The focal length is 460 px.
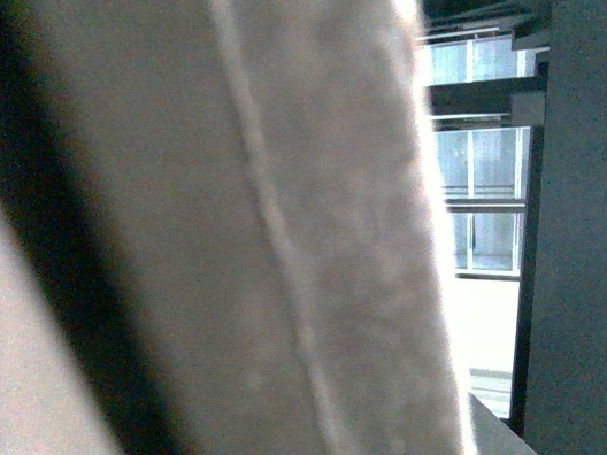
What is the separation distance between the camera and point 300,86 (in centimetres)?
5.3

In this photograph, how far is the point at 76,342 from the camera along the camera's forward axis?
0.065 meters

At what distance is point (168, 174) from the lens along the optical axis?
0.056 m

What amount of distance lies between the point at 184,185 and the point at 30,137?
0.83 inches

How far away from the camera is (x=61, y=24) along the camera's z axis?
0.054 m

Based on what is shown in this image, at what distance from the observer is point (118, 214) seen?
5.8 centimetres

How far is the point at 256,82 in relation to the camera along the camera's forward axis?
0.174 feet

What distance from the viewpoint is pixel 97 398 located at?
0.067 metres

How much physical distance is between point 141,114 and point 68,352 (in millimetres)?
35

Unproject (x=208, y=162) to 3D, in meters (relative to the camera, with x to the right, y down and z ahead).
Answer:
(-0.011, -0.008, 0.055)

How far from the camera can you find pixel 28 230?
6.1 cm

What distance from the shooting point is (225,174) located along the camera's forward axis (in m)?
0.055

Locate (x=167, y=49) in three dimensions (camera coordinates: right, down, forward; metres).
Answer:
(-0.015, -0.020, 0.053)

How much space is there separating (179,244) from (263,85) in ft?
0.071

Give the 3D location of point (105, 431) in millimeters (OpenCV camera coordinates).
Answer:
(-29, 30, 67)
